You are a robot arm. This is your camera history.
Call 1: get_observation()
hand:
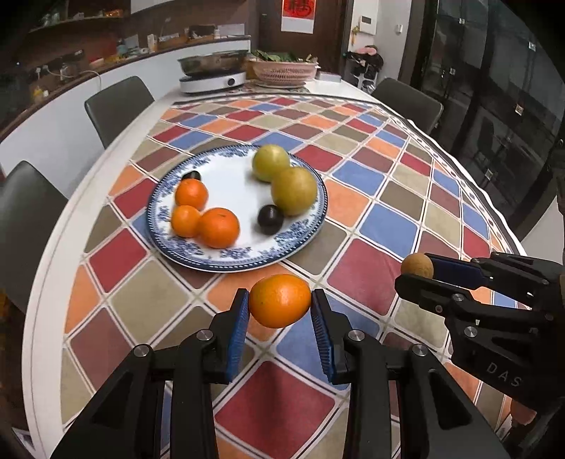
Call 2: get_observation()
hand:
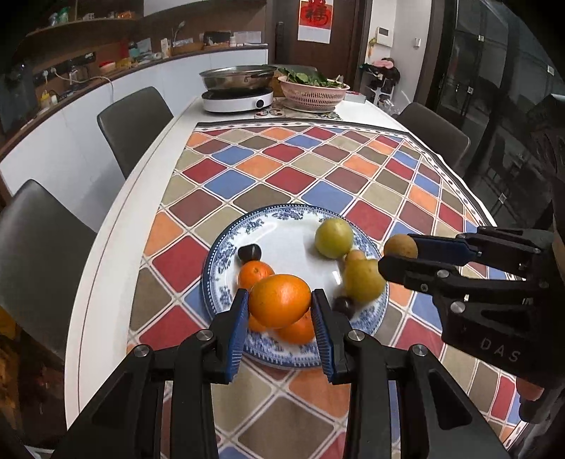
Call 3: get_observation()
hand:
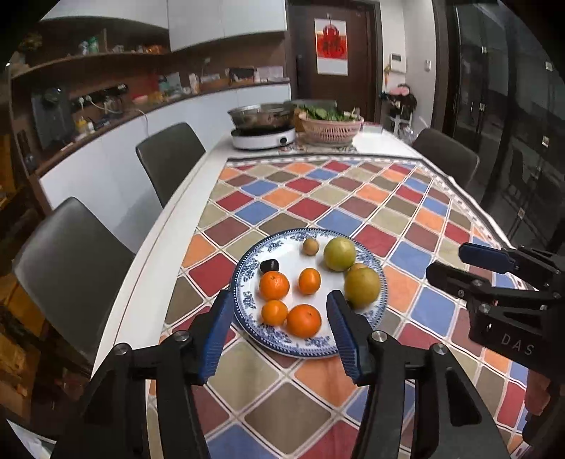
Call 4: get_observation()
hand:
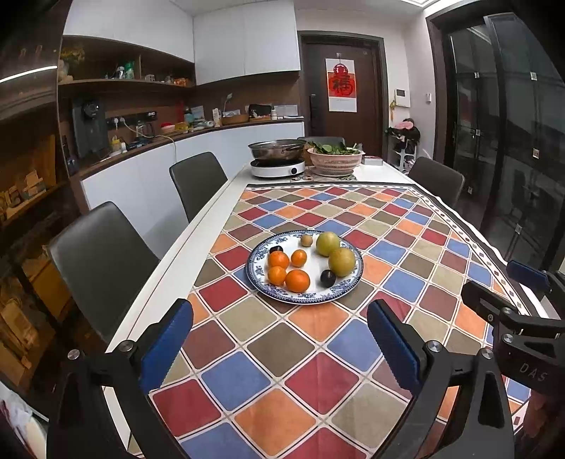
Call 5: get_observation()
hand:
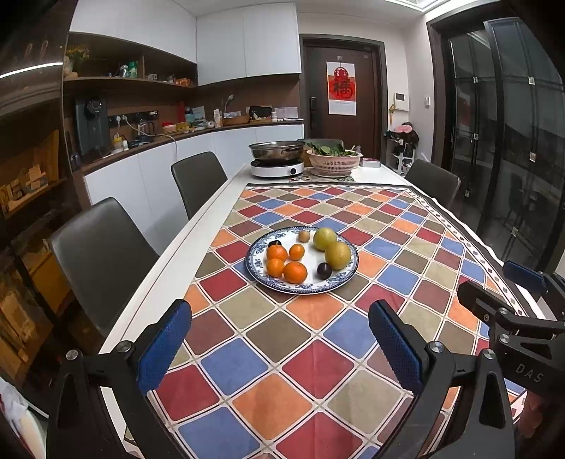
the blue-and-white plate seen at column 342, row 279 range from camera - 36.1 centimeters
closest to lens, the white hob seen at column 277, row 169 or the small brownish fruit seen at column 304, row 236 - The small brownish fruit
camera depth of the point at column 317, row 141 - 150.9 centimeters
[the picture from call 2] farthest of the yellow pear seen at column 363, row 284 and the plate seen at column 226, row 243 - The plate
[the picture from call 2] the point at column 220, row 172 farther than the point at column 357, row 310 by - 16.9 centimeters
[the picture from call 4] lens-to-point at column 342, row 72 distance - 186.4 centimeters
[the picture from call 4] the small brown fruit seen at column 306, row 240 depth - 46.5 centimeters
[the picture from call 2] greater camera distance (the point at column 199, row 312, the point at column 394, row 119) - The point at column 394, row 119
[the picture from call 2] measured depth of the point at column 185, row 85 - 134.5 centimeters
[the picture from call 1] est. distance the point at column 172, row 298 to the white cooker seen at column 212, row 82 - 69.8 centimeters
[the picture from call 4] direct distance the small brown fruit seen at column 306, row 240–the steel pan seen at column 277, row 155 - 54.8 centimeters
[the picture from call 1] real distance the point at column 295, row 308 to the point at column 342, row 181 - 23.3 centimeters
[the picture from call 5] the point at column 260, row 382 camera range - 22.4 centimeters
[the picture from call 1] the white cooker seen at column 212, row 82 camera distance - 55.3 centimeters
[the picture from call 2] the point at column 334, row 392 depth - 17.4 centimeters
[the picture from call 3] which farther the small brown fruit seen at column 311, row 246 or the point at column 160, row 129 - The point at column 160, row 129
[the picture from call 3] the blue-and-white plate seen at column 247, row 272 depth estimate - 31.7 centimeters
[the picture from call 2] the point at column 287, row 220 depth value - 30.4 centimeters
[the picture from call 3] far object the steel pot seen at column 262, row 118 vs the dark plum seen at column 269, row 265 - The steel pot
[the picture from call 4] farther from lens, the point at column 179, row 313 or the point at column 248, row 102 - The point at column 248, row 102
